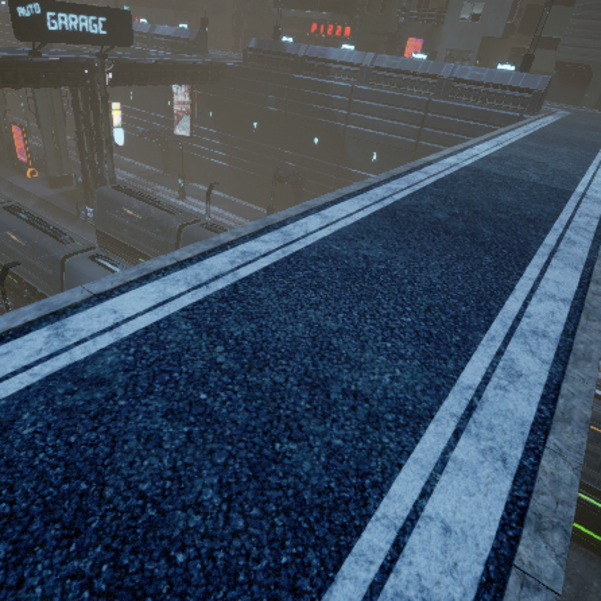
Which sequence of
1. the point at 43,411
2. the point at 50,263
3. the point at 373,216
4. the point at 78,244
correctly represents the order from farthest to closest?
the point at 78,244 → the point at 50,263 → the point at 373,216 → the point at 43,411

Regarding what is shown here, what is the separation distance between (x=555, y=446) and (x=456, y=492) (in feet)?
3.74

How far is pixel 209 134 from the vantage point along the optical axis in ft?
141

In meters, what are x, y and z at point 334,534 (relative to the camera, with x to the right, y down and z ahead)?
(0.21, 1.52, 2.80)

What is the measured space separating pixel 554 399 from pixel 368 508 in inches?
96.5

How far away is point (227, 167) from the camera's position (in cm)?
4321

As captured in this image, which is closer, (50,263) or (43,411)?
(43,411)

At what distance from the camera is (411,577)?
2655 millimetres

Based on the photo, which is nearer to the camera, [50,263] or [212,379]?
[212,379]

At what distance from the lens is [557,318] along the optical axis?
19.0 feet

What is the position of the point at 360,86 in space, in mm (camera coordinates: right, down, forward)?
(4368, -16001, 33198)

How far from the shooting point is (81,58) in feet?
89.3

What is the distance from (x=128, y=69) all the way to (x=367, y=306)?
33950 millimetres

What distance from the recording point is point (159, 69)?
109ft

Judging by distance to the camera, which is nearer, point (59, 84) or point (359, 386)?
point (359, 386)

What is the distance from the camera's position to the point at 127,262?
2835 cm

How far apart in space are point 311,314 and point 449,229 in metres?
4.23

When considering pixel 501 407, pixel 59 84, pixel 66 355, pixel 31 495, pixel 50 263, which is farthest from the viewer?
pixel 59 84

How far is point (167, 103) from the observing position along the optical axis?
1754 inches

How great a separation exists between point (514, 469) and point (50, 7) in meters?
31.0

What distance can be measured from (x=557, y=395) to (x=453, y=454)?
1584 mm

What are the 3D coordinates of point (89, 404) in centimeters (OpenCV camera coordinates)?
(-172, 85, 337)

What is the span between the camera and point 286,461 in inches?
127
